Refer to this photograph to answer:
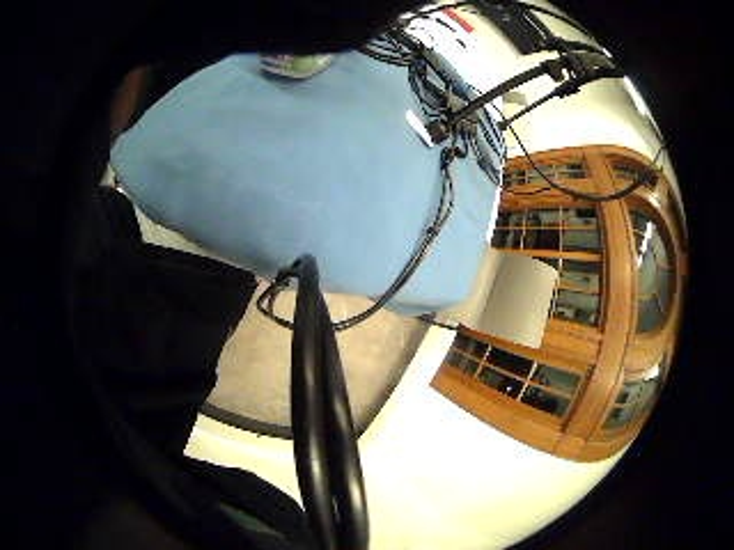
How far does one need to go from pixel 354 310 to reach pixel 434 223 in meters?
0.854

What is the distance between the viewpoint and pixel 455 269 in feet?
0.799

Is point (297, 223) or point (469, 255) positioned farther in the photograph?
point (469, 255)

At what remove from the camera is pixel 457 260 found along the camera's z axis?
244mm

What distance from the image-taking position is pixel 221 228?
100 millimetres

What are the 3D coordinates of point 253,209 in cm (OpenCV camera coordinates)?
(-8.7, -4.0, 11.1)

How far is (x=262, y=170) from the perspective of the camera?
0.109 meters

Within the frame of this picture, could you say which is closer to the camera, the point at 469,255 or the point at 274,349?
the point at 469,255

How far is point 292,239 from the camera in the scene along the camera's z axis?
0.129m

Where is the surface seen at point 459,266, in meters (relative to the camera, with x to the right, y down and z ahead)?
(0.130, 0.004, 0.249)

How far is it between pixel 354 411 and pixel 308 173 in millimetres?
1473

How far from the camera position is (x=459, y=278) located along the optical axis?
9.90 inches

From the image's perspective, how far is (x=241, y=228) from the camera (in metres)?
0.108

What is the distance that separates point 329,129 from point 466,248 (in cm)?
24.2

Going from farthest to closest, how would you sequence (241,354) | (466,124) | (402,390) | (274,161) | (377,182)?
1. (402,390)
2. (241,354)
3. (466,124)
4. (377,182)
5. (274,161)

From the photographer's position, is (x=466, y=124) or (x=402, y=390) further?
(x=402, y=390)

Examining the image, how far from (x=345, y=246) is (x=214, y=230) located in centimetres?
10.4

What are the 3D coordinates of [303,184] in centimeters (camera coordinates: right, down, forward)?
(-5.4, -6.2, 12.5)

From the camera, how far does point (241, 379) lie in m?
0.658

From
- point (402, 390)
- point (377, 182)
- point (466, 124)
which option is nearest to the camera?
point (377, 182)

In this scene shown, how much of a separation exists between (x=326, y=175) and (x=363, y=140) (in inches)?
2.14

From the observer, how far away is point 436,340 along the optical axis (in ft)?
4.225

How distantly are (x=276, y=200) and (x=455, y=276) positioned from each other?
9.45 inches
